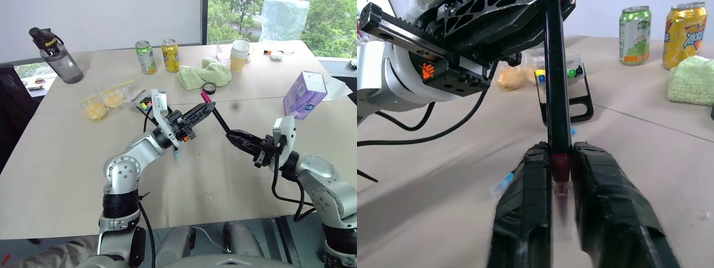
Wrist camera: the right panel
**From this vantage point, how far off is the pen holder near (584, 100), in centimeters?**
That's 35.0 cm.

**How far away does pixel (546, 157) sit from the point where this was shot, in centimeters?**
Roughly 8.3 cm.

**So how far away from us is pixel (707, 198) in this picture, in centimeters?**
Roughly 20.7 cm from the viewpoint.

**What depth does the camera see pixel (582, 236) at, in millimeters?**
Approximately 70 mm.

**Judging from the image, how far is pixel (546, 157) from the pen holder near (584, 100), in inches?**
My estimate is 11.1 in.

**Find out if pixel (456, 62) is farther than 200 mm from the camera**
no

